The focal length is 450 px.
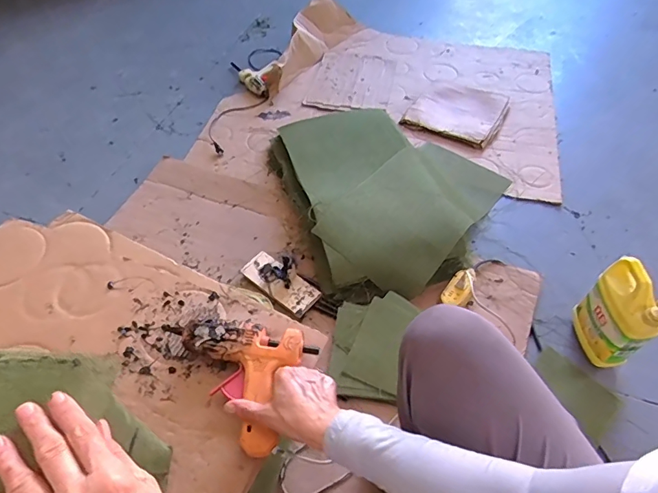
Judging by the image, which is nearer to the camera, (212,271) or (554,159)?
(212,271)

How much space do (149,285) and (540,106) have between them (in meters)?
1.351

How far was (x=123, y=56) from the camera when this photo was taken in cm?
169.4

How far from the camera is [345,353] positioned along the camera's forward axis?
0.923m

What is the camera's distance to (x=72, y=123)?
1.480m

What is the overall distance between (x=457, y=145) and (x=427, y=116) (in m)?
0.145

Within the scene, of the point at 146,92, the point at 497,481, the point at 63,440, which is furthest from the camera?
the point at 146,92

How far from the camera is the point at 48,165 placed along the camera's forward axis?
136.8 centimetres

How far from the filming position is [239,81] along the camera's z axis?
1592 millimetres

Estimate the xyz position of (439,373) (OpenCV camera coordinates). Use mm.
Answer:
(114, 130, 444)

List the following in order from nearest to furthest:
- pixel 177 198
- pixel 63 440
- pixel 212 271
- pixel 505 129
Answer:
pixel 63 440 → pixel 212 271 → pixel 177 198 → pixel 505 129

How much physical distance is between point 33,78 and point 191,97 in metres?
0.582

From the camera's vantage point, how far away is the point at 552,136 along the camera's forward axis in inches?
53.64

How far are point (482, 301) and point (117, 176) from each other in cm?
107.8

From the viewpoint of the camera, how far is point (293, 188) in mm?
1174

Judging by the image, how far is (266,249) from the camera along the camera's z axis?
114.8 centimetres

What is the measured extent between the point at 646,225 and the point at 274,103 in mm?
1155

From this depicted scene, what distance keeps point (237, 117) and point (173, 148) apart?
0.228 metres

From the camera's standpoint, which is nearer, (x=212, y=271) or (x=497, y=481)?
(x=497, y=481)

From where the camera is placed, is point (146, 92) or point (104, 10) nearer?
point (146, 92)

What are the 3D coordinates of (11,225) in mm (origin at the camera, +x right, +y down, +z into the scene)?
(-518, -32, 751)

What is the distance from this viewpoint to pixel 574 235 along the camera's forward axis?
3.780 ft

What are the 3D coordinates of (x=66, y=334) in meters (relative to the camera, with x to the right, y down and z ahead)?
(-0.363, 0.123, 0.622)
